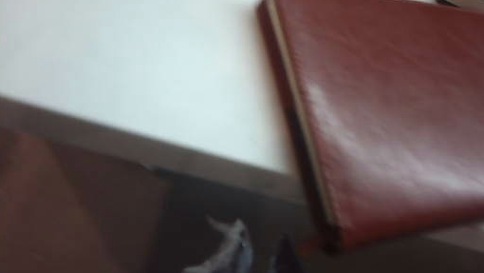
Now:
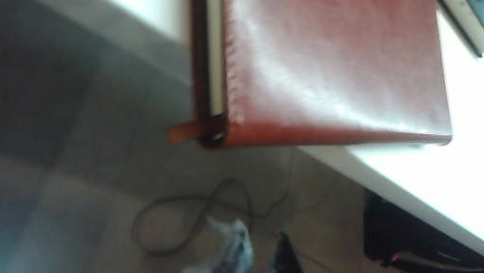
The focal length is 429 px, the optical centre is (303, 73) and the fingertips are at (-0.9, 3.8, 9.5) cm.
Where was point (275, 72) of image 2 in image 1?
[371, 176]
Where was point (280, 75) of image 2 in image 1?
[377, 177]
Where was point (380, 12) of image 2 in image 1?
[465, 90]
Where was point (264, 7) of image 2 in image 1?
[348, 125]
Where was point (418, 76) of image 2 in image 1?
out of view
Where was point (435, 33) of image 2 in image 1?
out of view
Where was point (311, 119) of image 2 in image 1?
[419, 206]
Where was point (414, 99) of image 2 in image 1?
out of view
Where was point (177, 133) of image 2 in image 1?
[303, 248]
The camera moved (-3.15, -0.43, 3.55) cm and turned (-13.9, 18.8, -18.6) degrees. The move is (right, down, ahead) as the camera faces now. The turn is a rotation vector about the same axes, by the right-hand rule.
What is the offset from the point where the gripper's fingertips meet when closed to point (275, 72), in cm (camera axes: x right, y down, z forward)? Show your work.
Match in image 1: (371, 176)
Lens distortion: small
With the camera's turn undone = (371, 176) rotated by (13.9, -18.8, 18.6) degrees = (212, 65)
Parallax in x = 212 − 275 = -63 px
Pixels from centre = 212 − 303 = -91 px
Depth = (focal length × move right − pixels from centre × move ahead) ÷ parallax = (429 × (-3.15) − (-91) × 3.55) ÷ (-63) = (-1351.35 − (-323.05)) ÷ (-63) = -1028.3 ÷ (-63) = 16.3 cm
Right of the camera = (x − centre x) × depth ÷ focal length = (275 − 303) × 16.3 ÷ 429 = -1.1 cm
Down from the camera = (y − centre y) × depth ÷ focal length = (72 − 73) × 16.3 ÷ 429 = 0.0 cm
From the fingertips = (right, down, depth) − fingertips = (-1.1, 0.0, 16.3) − (-0.9, 3.8, 9.5) = (-0.2, -3.8, 6.8) cm
Is that point where the fingertips would close? no
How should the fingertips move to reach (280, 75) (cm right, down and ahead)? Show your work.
Match in image 1: (377, 177)
Lens distortion: small
With the camera's turn undone = (377, 177) rotated by (13.9, -18.8, 18.6) degrees = (217, 67)
Parallax in x = 217 − 280 = -63 px
Pixels from centre = 217 − 303 = -86 px
Depth = (focal length × move right − pixels from centre × move ahead) ÷ parallax = (429 × (-3.15) − (-86) × 3.55) ÷ (-63) = (-1351.35 − (-305.3)) ÷ (-63) = -1046.05 ÷ (-63) = 16.6 cm
Right of the camera = (x − centre x) × depth ÷ focal length = (280 − 303) × 16.6 ÷ 429 = -0.9 cm
Down from the camera = (y − centre y) × depth ÷ focal length = (75 − 73) × 16.6 ÷ 429 = 0.1 cm
From the fingertips = (right, down, depth) − fingertips = (-0.9, 0.1, 16.6) − (-0.9, 3.8, 9.5) = (0.0, -3.7, 7.1) cm
Is that point where the fingertips would close? no
